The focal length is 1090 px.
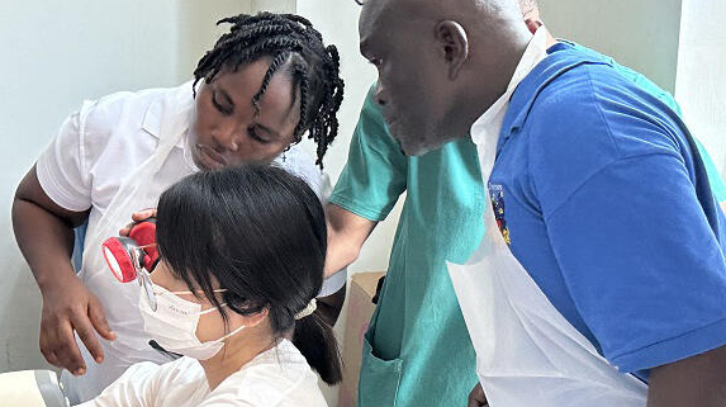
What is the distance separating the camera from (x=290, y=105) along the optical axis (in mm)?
1796

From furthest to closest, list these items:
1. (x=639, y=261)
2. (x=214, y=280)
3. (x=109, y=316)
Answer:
(x=109, y=316), (x=214, y=280), (x=639, y=261)

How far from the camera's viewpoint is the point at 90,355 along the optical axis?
1.97m

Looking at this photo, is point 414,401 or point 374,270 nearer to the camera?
point 414,401

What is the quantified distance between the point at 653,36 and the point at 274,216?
0.90m

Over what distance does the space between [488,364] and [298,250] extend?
1.16 feet

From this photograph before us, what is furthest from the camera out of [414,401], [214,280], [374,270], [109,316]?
[374,270]

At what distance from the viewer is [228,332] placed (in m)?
1.41

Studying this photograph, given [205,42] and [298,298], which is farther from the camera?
[205,42]

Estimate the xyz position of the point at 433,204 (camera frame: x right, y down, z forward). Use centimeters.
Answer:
(11, 0, 163)

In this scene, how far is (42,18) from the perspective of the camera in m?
2.96

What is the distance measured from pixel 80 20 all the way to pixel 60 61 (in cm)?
12

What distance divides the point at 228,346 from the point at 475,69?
1.69ft

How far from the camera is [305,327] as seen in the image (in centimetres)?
155

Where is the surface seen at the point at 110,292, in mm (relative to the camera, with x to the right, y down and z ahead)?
(-443, 156, 1923)

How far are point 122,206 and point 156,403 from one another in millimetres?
513

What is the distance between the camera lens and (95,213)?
2044 mm

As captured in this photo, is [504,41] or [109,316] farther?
[109,316]

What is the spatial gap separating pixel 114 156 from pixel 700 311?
1.36 metres

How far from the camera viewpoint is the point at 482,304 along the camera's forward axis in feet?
3.91

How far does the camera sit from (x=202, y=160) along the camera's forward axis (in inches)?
73.5

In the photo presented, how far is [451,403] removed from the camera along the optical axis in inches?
64.4

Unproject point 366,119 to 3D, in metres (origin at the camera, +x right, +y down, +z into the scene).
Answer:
(0.01, -0.13, 1.70)
